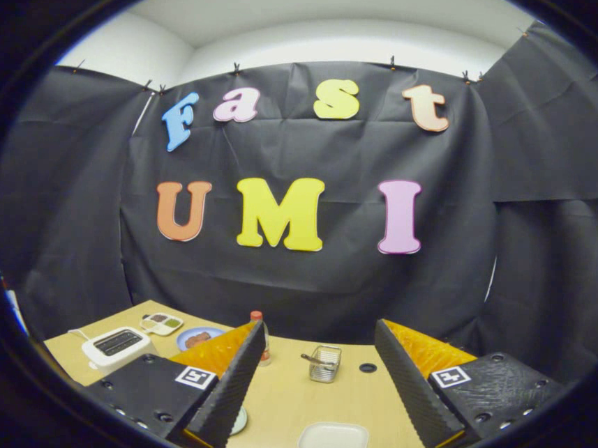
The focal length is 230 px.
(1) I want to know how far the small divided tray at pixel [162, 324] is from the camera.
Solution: 69.1 cm.
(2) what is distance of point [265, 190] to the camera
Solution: 89.8 cm.
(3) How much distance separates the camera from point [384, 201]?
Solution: 79.5 cm.
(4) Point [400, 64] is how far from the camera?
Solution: 74.4 cm.
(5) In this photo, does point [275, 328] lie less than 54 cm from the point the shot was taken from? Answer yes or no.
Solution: No.
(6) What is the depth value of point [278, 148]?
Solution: 88.3 cm.
